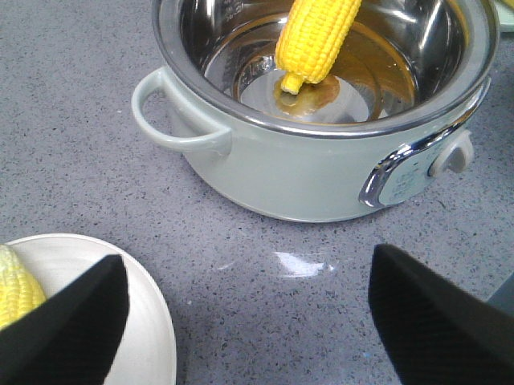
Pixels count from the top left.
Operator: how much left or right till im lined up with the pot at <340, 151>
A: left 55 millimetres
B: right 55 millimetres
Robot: B: right 55 millimetres
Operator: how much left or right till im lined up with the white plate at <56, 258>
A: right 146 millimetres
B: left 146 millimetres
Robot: B: left 146 millimetres
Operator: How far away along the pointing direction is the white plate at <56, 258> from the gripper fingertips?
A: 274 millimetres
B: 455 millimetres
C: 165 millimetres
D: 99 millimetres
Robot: C: 165 millimetres
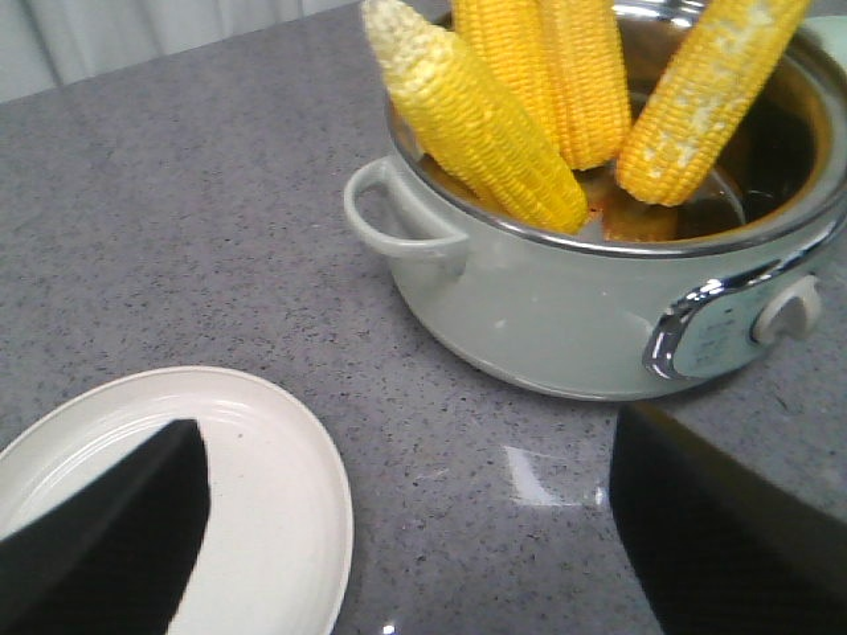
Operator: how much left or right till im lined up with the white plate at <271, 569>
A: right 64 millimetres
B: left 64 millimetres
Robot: B: left 64 millimetres
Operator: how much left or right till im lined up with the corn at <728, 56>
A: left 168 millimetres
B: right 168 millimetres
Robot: B: right 168 millimetres
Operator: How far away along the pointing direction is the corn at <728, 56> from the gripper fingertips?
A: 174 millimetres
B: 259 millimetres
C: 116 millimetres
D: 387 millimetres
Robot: B: 259 millimetres
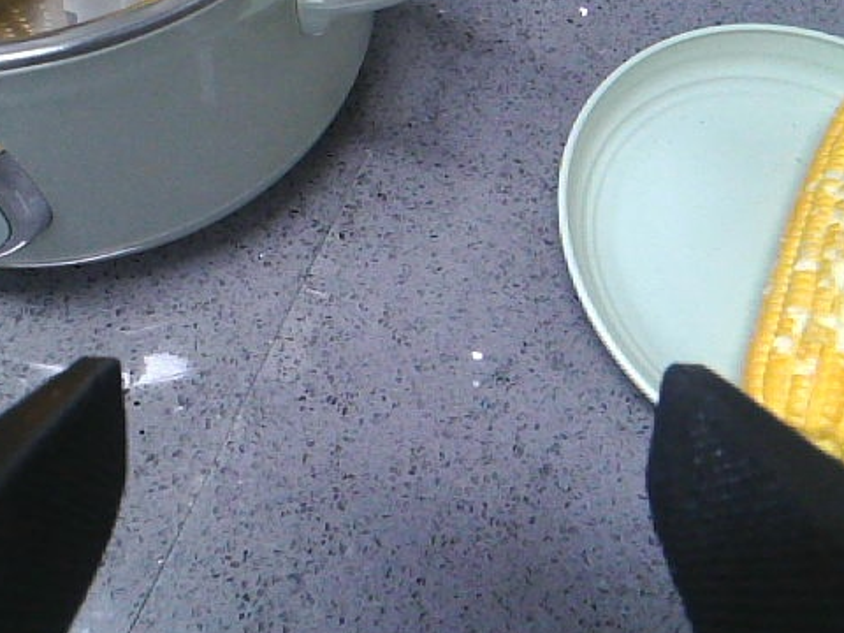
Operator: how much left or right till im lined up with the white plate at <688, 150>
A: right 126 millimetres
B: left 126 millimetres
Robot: A: right 126 millimetres
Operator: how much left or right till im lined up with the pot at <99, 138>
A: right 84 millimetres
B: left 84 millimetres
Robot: B: left 84 millimetres
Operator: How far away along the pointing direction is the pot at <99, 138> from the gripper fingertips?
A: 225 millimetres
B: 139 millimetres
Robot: B: 139 millimetres
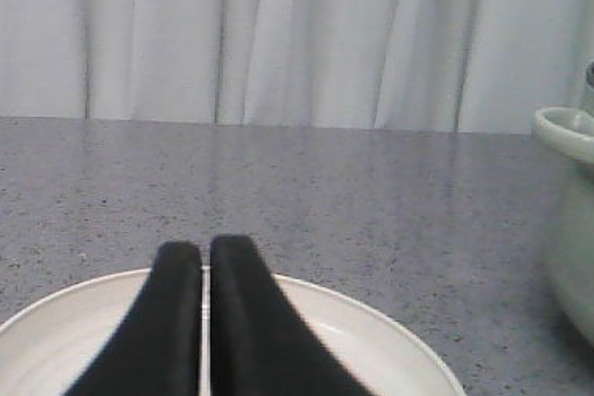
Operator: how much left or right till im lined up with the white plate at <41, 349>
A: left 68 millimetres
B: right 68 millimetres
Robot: A: left 68 millimetres
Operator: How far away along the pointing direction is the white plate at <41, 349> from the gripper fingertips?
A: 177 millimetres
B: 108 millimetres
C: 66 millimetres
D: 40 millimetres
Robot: A: 177 millimetres
